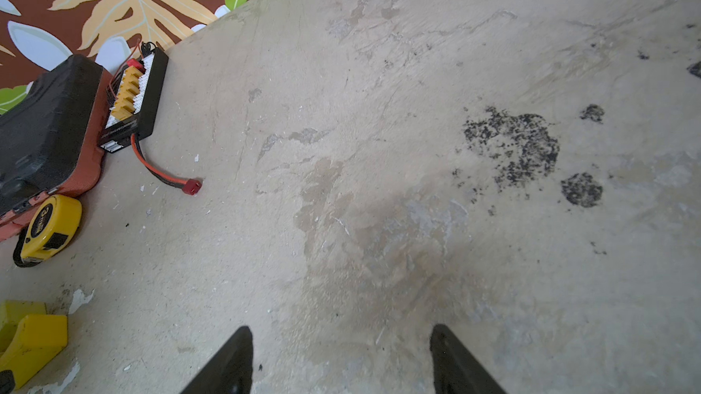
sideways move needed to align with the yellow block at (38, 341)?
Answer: Relative to the jaws, the side-to-side position of the yellow block at (38, 341) is 246 mm left.
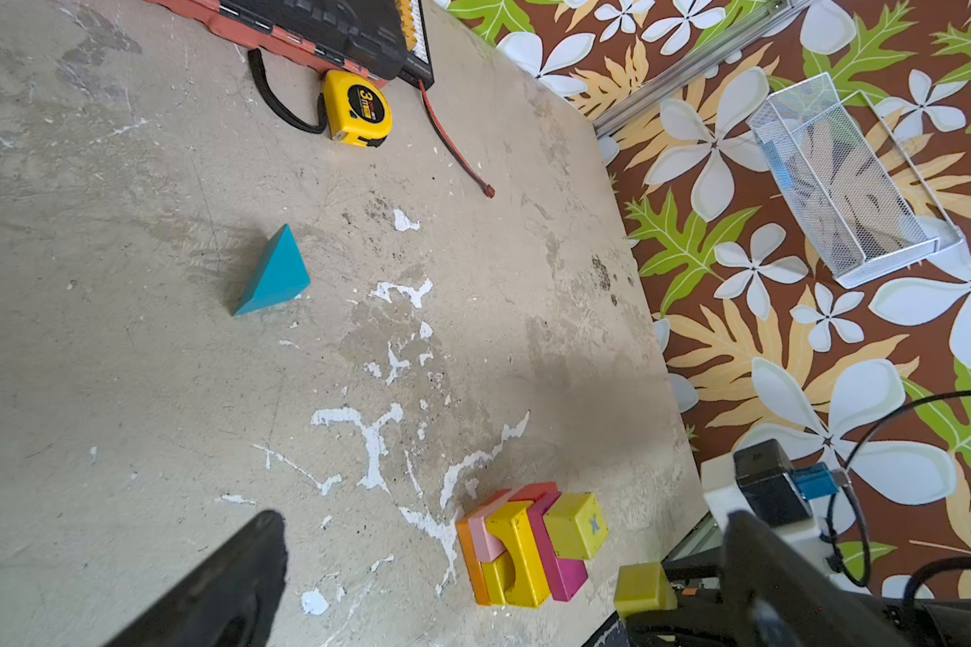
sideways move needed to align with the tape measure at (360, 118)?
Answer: Relative to the jaws, the side-to-side position of the tape measure at (360, 118) is 116 mm left.
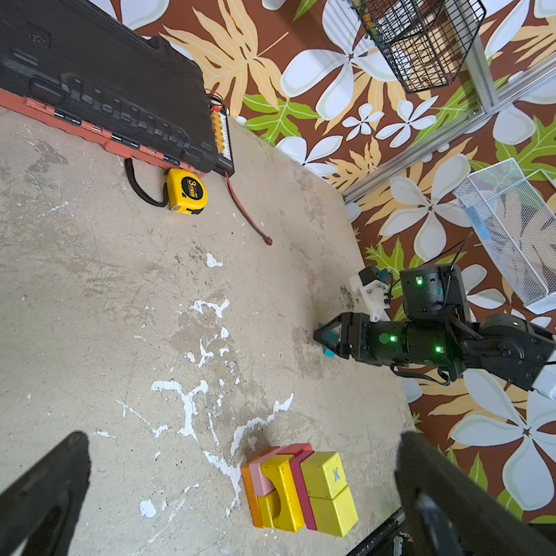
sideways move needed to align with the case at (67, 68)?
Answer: Relative to the jaws, the side-to-side position of the case at (67, 68) is 175 mm left.
